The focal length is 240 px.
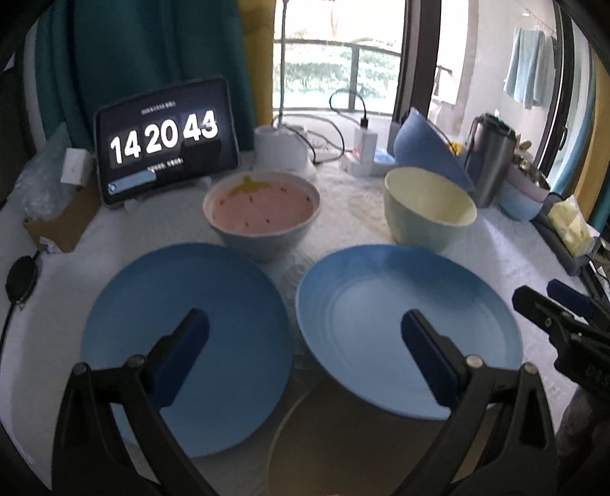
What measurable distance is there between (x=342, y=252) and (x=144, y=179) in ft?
1.06

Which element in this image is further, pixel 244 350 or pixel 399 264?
pixel 399 264

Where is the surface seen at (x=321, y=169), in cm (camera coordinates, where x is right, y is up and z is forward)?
(3.2, 13.0, 39.8)

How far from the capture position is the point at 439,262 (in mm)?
211

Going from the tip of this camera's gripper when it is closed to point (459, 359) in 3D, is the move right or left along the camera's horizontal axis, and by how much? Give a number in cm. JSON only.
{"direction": "right", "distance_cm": 5.6}

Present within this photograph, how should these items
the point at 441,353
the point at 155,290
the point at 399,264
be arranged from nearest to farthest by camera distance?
1. the point at 441,353
2. the point at 155,290
3. the point at 399,264

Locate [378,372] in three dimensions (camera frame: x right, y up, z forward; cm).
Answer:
(5.6, -9.6, 15.0)

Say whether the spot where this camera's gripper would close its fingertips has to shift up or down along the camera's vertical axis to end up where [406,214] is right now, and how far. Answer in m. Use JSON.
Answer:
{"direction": "up", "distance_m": 0.065}

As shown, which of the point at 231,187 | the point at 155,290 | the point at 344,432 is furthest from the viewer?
the point at 231,187

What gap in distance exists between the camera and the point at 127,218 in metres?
0.28

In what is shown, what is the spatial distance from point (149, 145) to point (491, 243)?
0.56 metres

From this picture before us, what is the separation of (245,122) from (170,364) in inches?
16.25

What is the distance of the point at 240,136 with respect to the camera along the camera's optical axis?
398 millimetres

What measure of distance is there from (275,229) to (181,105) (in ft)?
0.88

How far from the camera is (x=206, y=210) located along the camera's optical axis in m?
0.21

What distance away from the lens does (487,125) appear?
25.1 centimetres

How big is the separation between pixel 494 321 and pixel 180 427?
0.939ft

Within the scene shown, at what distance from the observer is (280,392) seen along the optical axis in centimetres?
13.1

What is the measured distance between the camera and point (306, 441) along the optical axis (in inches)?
4.65

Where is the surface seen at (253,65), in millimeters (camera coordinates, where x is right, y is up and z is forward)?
(-85, 301, 302)

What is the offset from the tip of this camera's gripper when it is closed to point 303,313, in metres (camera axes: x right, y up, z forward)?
(0.000, -0.013, 0.026)

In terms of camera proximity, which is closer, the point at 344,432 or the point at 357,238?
the point at 344,432

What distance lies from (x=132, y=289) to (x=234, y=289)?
10.6 centimetres

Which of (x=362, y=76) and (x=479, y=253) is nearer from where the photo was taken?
(x=479, y=253)

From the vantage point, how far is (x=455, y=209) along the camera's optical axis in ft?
0.85

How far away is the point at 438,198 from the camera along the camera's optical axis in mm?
282

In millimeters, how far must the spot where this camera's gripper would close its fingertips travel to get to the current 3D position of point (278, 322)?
51
